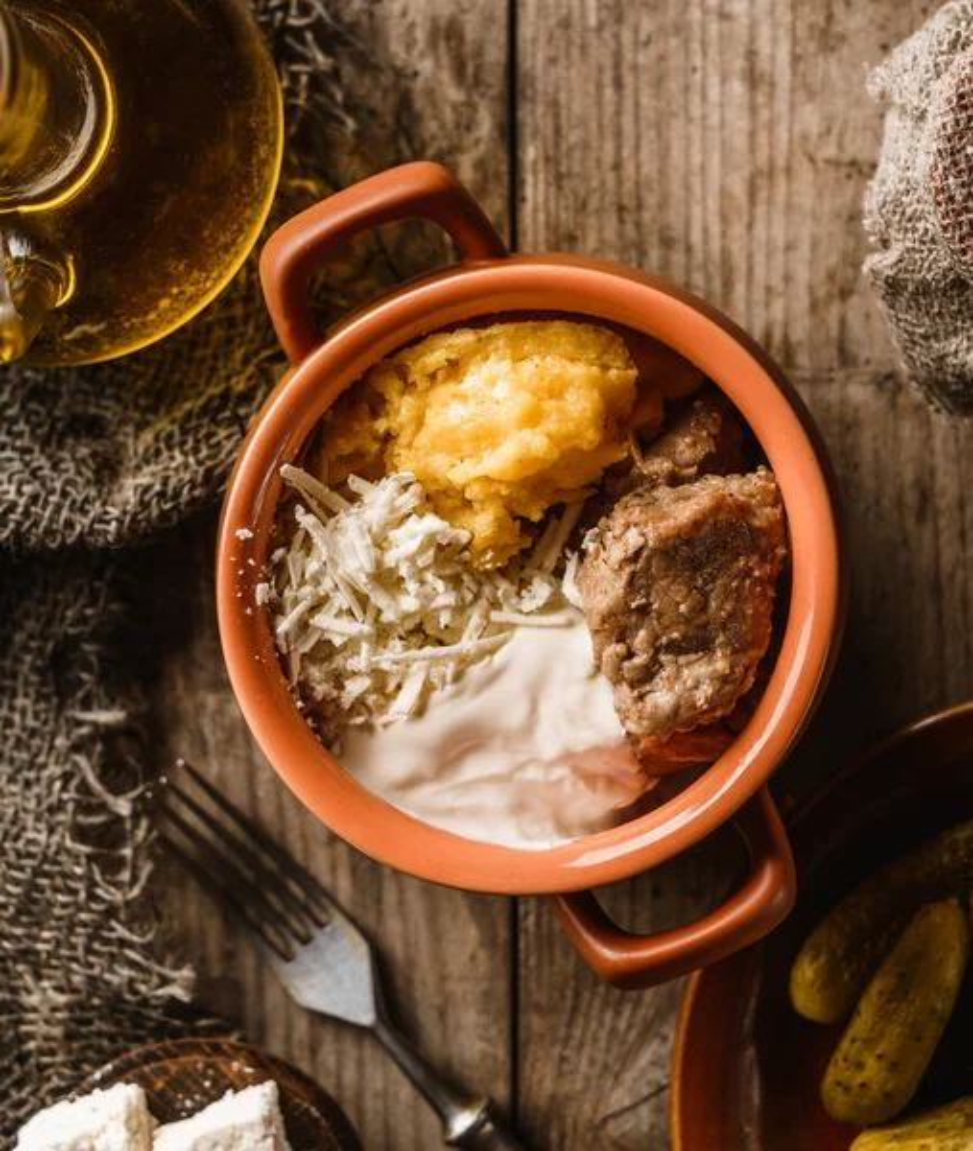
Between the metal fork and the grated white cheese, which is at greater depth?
metal fork

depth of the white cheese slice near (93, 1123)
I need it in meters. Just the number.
0.507

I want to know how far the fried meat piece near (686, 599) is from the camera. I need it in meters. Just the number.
0.447

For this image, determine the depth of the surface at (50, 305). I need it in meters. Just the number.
0.472

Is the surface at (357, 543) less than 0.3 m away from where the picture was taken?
no

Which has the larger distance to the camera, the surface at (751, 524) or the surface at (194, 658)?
surface at (194, 658)

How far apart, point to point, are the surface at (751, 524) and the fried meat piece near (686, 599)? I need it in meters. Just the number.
0.020

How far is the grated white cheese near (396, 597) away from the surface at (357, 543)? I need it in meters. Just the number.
0.014

